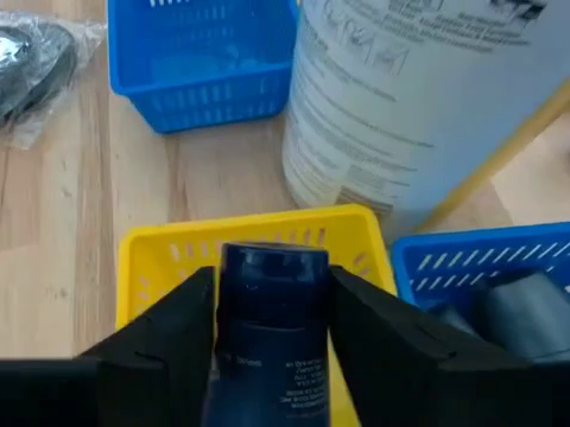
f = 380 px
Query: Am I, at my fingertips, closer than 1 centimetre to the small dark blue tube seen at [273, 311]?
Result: no
